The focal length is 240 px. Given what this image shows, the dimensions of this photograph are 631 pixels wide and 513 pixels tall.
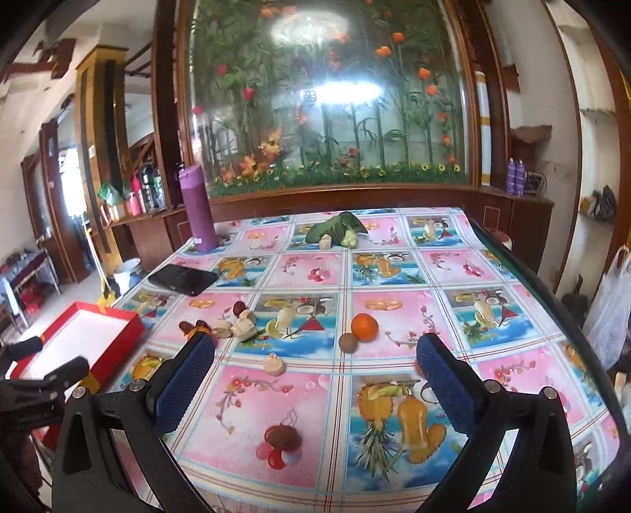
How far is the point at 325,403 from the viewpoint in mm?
203

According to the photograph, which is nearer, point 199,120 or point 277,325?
point 277,325

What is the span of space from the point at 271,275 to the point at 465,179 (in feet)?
4.456

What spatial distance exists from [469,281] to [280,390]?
33.9 centimetres

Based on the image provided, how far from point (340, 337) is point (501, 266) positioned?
36.8 centimetres

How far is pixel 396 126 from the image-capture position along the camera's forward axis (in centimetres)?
118.6

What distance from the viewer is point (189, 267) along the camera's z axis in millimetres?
473

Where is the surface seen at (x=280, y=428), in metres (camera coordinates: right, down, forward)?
(-0.029, 0.144, 0.175)

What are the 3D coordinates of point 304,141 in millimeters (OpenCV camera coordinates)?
(-56, -712, 1291)

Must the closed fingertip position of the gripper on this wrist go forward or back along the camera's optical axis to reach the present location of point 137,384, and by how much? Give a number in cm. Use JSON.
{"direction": "back", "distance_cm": 7.0}

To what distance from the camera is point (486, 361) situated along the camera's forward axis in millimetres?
207

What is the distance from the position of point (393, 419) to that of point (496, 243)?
1.599 feet

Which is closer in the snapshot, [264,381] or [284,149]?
[264,381]

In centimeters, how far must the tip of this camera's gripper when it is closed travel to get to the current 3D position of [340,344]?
14.4

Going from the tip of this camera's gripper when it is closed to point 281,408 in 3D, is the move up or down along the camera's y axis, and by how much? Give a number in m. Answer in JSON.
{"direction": "down", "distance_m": 0.102}

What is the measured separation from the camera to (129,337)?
0.848 feet

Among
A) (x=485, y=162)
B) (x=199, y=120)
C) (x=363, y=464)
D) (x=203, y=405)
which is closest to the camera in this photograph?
(x=363, y=464)

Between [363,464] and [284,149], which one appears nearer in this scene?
[363,464]

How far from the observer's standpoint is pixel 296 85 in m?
1.116

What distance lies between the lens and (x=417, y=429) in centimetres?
16.2

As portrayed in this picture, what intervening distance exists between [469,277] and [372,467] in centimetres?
34.7

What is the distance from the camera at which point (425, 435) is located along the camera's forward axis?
0.506 feet

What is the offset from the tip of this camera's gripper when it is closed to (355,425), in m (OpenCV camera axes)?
(0.036, 0.106, 0.048)

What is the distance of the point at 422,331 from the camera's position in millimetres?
274

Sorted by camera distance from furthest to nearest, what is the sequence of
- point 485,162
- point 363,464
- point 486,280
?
point 485,162, point 486,280, point 363,464

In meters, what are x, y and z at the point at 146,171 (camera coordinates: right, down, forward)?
(-1.327, -0.727, 1.480)

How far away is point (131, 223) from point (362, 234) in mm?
1708
